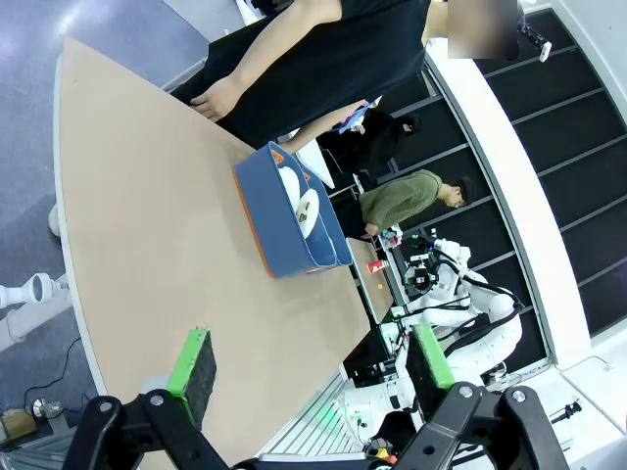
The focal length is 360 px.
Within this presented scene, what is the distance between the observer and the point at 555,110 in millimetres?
4058

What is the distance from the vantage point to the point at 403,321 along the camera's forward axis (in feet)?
8.416

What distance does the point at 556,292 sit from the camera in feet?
13.028

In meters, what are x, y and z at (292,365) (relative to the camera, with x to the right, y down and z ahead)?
(-0.037, 0.228, 0.618)

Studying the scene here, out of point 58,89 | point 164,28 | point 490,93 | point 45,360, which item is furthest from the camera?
point 490,93

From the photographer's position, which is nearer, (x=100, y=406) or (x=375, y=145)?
(x=100, y=406)

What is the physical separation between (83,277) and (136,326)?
0.251 feet

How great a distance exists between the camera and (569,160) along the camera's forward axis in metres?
3.982

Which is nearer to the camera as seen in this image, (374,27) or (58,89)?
(58,89)

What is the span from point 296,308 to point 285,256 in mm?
138

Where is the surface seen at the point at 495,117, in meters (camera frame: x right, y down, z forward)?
(2.547, -1.710, 4.318)

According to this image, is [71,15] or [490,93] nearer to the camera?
[71,15]

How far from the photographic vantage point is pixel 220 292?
1.657 ft

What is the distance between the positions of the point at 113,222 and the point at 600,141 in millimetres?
5784

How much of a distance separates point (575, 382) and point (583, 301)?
1131mm

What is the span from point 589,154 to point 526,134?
1046mm

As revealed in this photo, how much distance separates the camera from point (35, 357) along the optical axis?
0.931m

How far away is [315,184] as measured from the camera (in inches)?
40.51

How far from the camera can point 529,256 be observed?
161.65 inches

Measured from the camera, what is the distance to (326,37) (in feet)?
2.454

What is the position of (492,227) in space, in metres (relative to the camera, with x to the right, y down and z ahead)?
(2.380, -0.169, 4.310)

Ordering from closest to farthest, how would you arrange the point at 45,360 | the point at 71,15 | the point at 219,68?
the point at 219,68
the point at 45,360
the point at 71,15

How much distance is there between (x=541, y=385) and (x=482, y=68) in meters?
4.505
